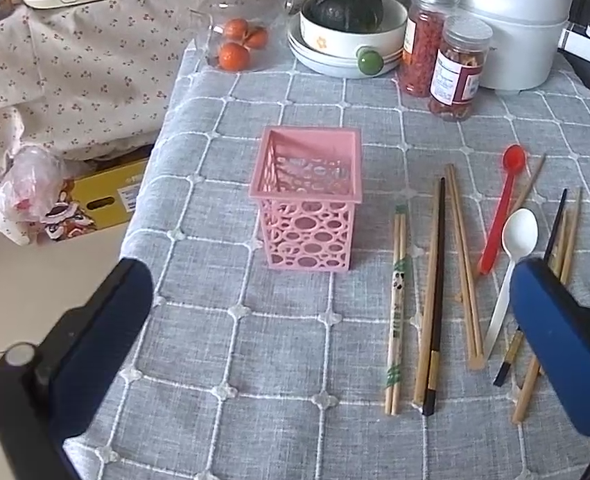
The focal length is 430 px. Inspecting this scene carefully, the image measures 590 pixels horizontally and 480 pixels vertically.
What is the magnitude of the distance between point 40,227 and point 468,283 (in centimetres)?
76.8

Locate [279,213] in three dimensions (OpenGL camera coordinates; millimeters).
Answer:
(-11, 18, -303)

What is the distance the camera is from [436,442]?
26.5 cm

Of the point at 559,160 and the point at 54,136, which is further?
the point at 54,136

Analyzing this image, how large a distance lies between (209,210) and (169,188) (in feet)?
0.167

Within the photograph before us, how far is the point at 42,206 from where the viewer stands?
0.594 m

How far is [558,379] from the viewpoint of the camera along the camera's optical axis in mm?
81

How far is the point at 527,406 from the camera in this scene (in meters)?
0.271

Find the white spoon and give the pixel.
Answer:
[512, 268]

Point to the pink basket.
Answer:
(308, 192)

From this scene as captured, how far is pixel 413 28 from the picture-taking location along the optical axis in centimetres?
44.1

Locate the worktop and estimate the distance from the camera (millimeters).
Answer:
[279, 469], 258 millimeters

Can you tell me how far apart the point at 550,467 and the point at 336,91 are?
475 millimetres

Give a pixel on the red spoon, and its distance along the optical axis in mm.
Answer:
(502, 206), 383 mm

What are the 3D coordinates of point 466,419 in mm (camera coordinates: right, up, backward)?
(118, -136, -273)

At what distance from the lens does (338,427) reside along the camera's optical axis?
0.279 meters

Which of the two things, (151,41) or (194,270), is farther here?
(151,41)

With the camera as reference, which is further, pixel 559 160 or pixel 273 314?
pixel 559 160

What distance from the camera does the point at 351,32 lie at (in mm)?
491

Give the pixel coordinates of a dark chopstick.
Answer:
(437,289)

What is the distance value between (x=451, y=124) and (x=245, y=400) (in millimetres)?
384

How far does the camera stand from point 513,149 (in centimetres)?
43.2
